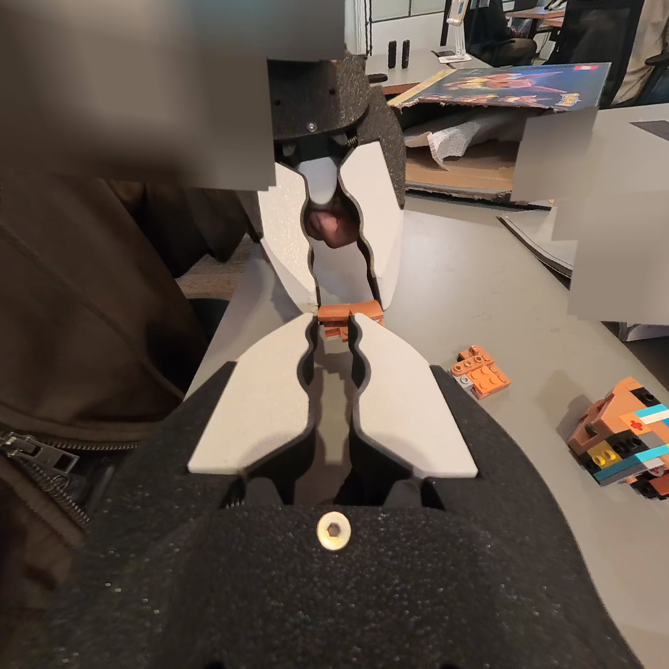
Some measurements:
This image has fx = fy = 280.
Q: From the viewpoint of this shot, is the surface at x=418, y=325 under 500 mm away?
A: yep
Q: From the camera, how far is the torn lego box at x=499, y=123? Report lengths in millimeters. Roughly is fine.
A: approximately 410 mm
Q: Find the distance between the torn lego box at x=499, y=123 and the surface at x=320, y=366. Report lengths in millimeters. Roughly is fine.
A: approximately 461 mm
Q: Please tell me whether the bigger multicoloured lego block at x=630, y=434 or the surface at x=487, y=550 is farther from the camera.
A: the bigger multicoloured lego block at x=630, y=434
